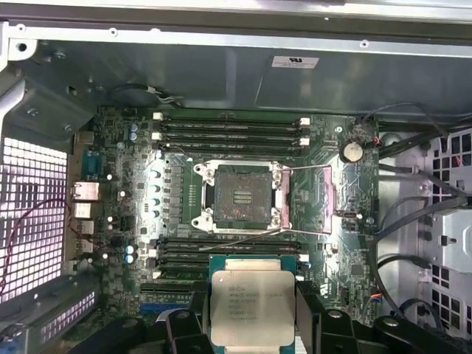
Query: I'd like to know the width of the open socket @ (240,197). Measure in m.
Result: 0.086m
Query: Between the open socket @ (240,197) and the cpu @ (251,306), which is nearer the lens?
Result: the cpu
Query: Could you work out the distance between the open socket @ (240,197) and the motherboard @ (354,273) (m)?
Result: 0.144m
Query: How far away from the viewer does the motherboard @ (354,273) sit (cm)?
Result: 30.4cm
